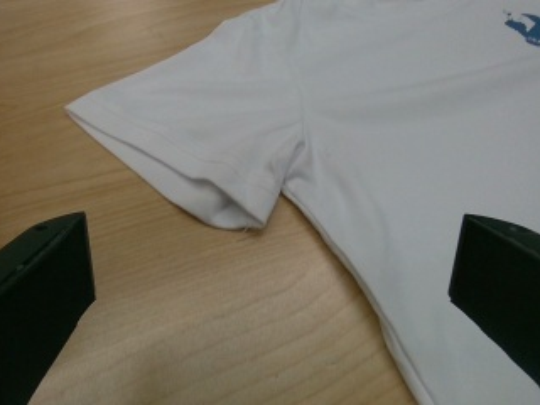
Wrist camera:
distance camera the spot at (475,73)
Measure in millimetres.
Approximately 249 millimetres.

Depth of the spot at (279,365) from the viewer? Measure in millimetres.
Approximately 134 millimetres.

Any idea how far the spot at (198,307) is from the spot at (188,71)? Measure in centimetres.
Approximately 14.9 centimetres.

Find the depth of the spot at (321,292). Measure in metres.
Approximately 0.151 metres.

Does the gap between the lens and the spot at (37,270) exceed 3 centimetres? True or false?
True.

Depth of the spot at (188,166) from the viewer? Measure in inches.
Approximately 7.1 inches.

